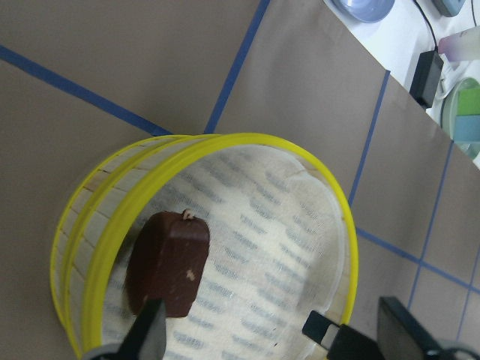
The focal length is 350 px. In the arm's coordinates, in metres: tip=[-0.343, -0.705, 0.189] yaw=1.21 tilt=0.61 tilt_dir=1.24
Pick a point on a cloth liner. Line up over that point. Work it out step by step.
Cloth liner: at (277, 225)
Spot straight below the gripper: (197, 265)
Gap right in the picture ≈ 0.090 m
Gap up in the picture ≈ 0.009 m
Picture right, in the arm's axes = (cos(yaw), sin(yaw)) = (cos(1.21), sin(1.21)) = (0.353, 0.936)
Picture up, in the arm's axes = (-sin(yaw), cos(yaw)) = (-0.936, 0.353)
Move = gap right × picture right + gap up × picture up = 0.090 × (0.353, 0.936) + 0.009 × (-0.936, 0.353) = (0.023, 0.087) m
New position = tip + move = (-0.343, -0.705) + (0.023, 0.087) = (-0.320, -0.618) m
Length of the move = √(0.023² + 0.087²) = 0.090 m
Lined up already (within 0.02 m)? 0.090 ≥ 0.02, so no
